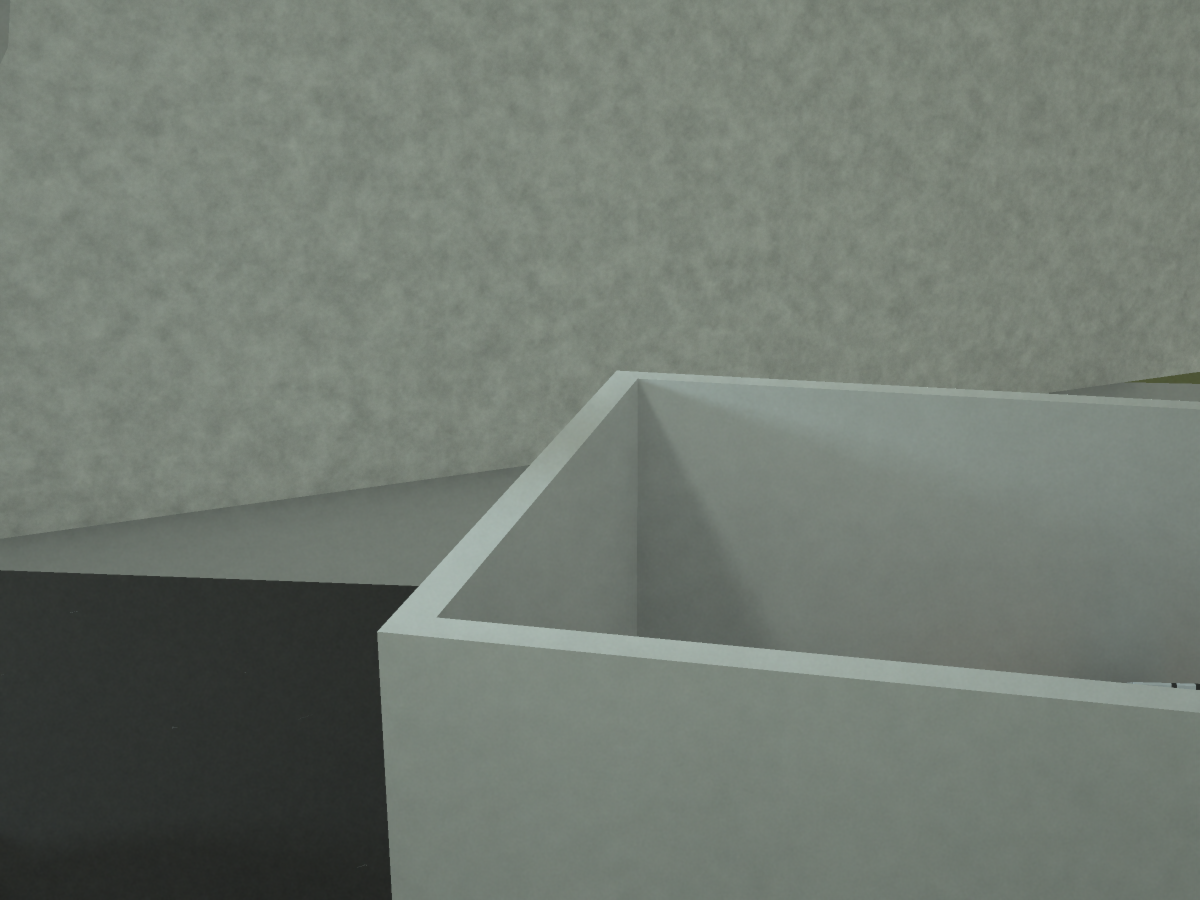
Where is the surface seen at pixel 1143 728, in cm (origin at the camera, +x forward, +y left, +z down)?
(35.5, -13.4, 6.9)

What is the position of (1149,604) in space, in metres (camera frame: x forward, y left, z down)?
(0.638, -0.243, 0.068)

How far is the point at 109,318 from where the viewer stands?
144.29 inches

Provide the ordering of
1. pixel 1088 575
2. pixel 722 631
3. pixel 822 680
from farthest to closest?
pixel 722 631
pixel 1088 575
pixel 822 680

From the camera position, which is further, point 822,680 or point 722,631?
point 722,631

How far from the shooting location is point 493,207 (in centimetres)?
400.3

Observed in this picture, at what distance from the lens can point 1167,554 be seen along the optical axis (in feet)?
2.065

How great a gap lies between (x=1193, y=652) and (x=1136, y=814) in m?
0.305

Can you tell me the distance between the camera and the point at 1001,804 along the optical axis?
0.370 meters

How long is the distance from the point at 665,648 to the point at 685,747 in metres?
0.027

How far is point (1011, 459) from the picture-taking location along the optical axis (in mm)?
633

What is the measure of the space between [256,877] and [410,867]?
27.8 centimetres

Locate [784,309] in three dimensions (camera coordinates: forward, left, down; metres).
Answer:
(4.481, -0.574, -0.437)

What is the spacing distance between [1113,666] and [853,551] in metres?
0.126

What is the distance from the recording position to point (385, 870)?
0.671m

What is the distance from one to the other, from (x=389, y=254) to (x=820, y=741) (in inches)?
143.62

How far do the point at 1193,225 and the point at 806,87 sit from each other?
1.692 m

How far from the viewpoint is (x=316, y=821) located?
0.711 metres

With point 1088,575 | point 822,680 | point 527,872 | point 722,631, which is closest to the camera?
point 822,680

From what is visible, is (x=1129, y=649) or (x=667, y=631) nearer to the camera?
(x=1129, y=649)

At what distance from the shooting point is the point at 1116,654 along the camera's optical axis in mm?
648

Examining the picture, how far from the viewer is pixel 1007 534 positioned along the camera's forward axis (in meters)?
0.643
